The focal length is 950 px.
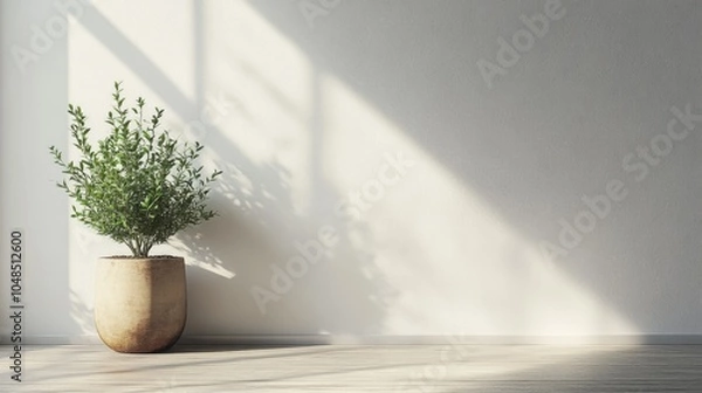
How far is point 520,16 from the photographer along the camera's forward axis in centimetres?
371

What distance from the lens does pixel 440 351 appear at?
3.57 m

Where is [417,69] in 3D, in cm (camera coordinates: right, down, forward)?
(26, -50, 374)

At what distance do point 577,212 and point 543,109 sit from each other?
426 mm

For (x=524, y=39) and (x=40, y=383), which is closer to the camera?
(x=40, y=383)

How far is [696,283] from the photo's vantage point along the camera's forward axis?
3715 mm

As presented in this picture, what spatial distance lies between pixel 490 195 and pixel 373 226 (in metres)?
0.48

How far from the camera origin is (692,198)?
3715mm

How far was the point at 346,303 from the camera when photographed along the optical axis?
3.76 meters

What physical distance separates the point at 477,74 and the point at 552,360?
3.76 feet

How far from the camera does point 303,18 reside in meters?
3.74

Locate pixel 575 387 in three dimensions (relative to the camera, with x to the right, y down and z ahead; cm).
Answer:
(68, 58, 289)

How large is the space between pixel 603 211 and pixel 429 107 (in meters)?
0.79

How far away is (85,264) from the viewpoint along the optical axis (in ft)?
12.3

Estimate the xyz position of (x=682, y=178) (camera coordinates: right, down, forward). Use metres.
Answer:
(1.30, -0.07, 3.72)

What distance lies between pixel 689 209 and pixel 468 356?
1072mm

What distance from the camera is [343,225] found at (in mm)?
3752

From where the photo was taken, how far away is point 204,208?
3.75 metres

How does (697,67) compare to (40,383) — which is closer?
(40,383)

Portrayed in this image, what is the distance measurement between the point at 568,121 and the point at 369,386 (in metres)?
1.44
